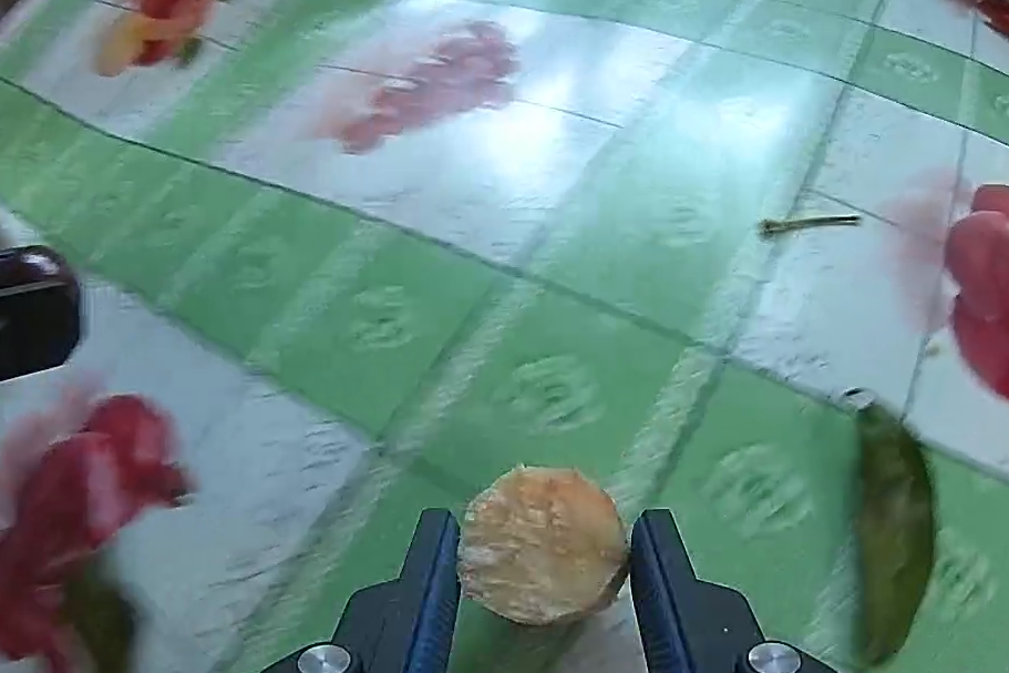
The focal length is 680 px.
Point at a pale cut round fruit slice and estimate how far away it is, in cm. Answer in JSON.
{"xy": [542, 539], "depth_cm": 11.6}
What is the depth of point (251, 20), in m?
0.291
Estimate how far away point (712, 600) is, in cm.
9.2
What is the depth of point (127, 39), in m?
0.292
